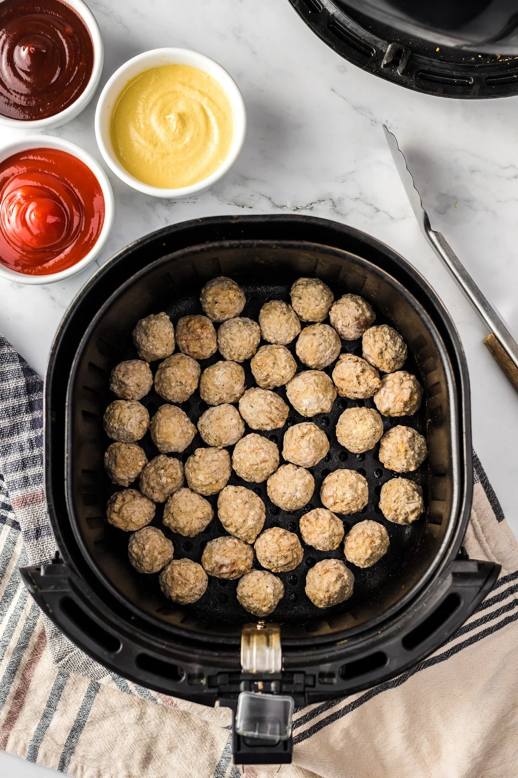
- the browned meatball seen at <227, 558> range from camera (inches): 22
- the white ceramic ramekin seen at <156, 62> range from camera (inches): 22
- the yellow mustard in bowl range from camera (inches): 22
